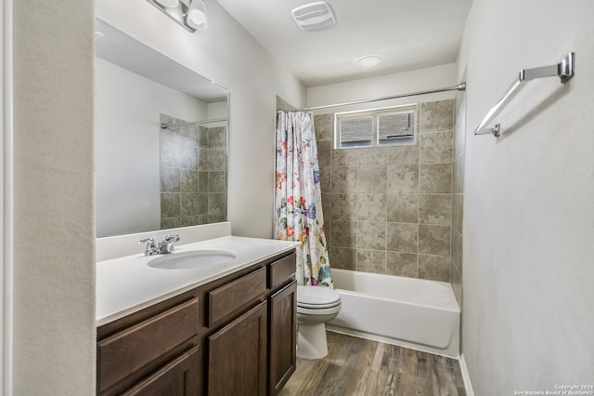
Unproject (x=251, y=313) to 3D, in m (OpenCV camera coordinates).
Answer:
(-0.21, 0.52, 1.25)

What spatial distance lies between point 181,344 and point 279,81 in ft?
7.75

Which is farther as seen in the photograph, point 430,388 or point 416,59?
point 416,59

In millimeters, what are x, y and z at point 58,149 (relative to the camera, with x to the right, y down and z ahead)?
(-473, -97, 545)

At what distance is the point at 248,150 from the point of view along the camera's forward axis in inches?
85.0

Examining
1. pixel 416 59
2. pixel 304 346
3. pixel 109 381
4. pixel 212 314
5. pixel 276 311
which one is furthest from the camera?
pixel 416 59

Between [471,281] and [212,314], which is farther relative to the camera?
[471,281]

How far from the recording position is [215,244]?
165cm

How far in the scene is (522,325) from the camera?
804mm

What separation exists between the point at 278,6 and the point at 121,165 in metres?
1.44

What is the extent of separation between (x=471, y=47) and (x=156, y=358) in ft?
7.76

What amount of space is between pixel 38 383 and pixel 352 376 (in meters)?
1.73

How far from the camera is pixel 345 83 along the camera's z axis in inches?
120

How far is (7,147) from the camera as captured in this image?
0.46m

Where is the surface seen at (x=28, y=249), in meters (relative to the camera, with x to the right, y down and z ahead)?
(-0.49, 0.09, 0.50)

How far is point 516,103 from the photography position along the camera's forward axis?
0.90 meters

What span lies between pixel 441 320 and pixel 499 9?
193cm

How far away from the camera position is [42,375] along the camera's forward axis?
516 millimetres

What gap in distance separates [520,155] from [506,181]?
16 cm

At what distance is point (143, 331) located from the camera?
2.52ft

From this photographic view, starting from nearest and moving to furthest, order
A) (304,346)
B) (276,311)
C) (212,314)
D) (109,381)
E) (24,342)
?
(24,342) → (109,381) → (212,314) → (276,311) → (304,346)

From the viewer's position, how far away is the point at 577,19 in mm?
573

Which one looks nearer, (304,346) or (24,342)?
(24,342)
